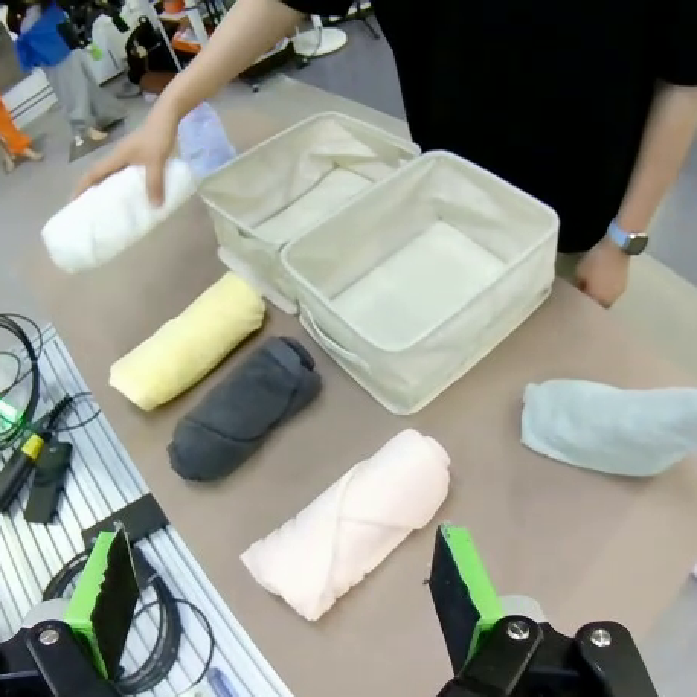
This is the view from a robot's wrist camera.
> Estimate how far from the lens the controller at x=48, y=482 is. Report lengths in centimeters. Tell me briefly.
Looking through the camera, the controller at x=48, y=482 is about 89.3 centimeters away.
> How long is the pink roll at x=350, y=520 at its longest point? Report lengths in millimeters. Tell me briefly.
Lengthwise, the pink roll at x=350, y=520 comes in at around 221 millimeters.
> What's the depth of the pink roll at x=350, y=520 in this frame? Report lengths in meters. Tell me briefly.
The range from the camera to the pink roll at x=350, y=520 is 0.514 meters.
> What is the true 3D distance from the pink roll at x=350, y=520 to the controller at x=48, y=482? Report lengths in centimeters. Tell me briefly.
The 3D distance between the pink roll at x=350, y=520 and the controller at x=48, y=482 comes to 61.2 centimeters.
